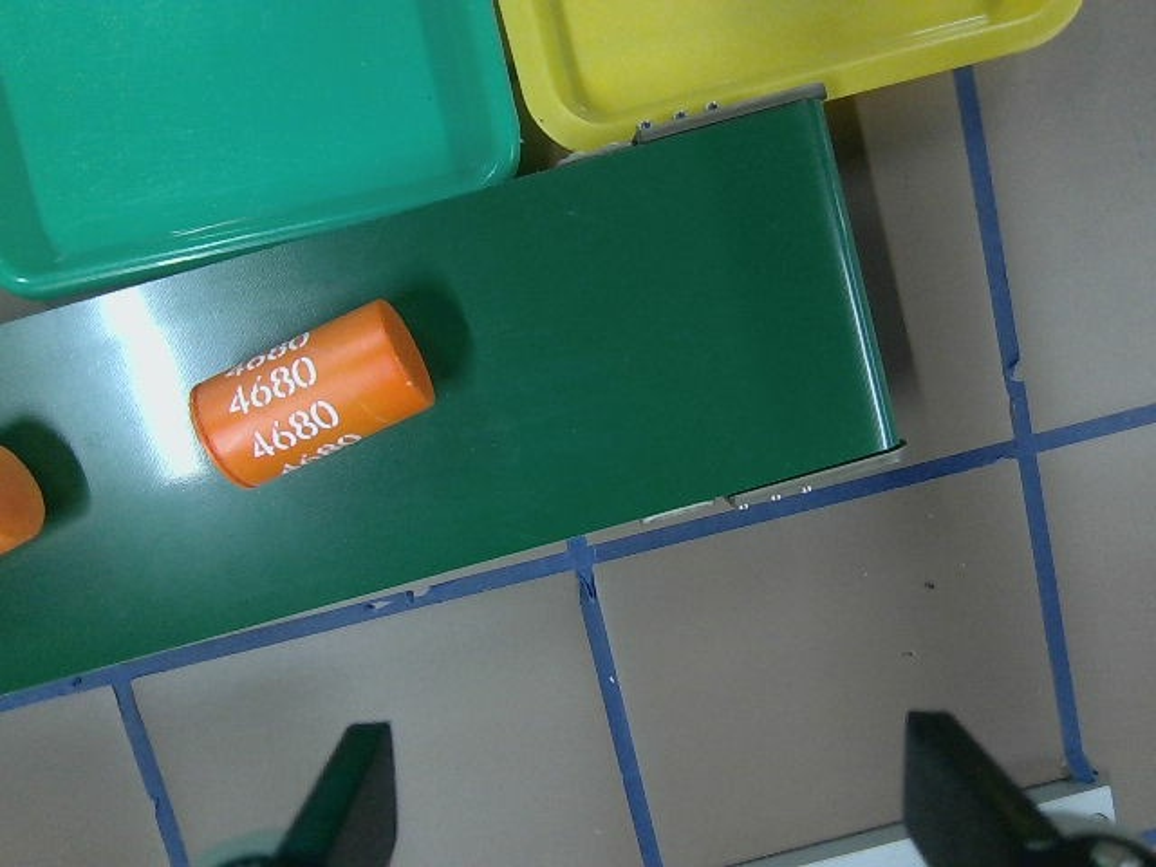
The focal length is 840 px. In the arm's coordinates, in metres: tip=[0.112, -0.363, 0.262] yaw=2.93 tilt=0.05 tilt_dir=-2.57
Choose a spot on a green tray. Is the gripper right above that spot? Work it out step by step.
Green tray: pixel (640, 320)
Going straight down, the gripper lands at: (593, 536)
Error right in the image ≈ 0.020 m
Error up in the image ≈ 0.090 m
Image right, in the arm's axes = (cos(yaw), sin(yaw)) = (cos(2.93), sin(2.93)) = (-0.978, 0.210)
Image up, in the arm's axes = (-sin(yaw), cos(yaw)) = (-0.210, -0.978)
Move = error right × image right + error up × image up = 0.020 × (-0.978, 0.210) + 0.090 × (-0.210, -0.978) = (-0.038, -0.084) m
Goal = tip + move = (0.112, -0.363) + (-0.038, -0.084) = (0.074, -0.447) m
Distance to move = √((-0.038)² + (-0.084)²) = 0.092 m
Lined up (within 0.02 m)? 0.092 ≥ 0.02, so no
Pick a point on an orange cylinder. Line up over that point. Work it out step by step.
Orange cylinder: pixel (275, 414)
Going straight down, the gripper lands at: (593, 536)
Error right in the image ≈ -0.122 m
Error up in the image ≈ 0.057 m
Image right, in the arm's axes = (cos(yaw), sin(yaw)) = (cos(2.93), sin(2.93)) = (-0.978, 0.210)
Image up, in the arm's axes = (-sin(yaw), cos(yaw)) = (-0.210, -0.978)
Move = error right × image right + error up × image up = -0.122 × (-0.978, 0.210) + 0.057 × (-0.210, -0.978) = (0.107, -0.081) m
Goal = tip + move = (0.112, -0.363) + (0.107, -0.081) = (0.219, -0.444) m
Distance to move = √(0.107² + (-0.081)²) = 0.134 m
Lined up before the move (within 0.02 m)? 0.134 ≥ 0.02, so no
